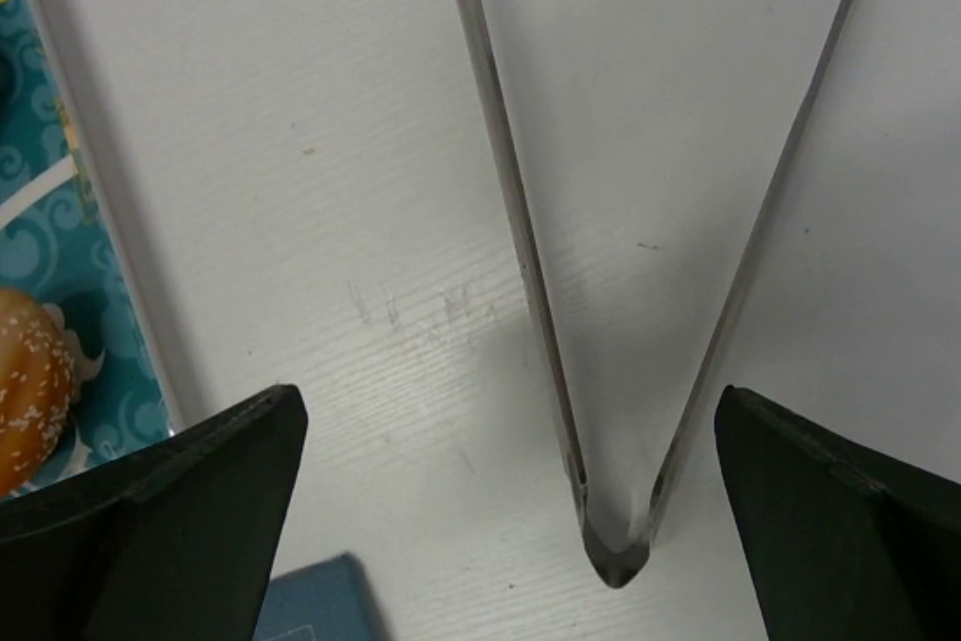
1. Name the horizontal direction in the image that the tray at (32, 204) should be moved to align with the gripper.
right
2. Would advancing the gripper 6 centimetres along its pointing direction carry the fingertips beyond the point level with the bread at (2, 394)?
yes
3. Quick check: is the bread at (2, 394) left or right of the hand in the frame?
left
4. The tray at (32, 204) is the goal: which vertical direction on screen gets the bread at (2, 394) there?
up
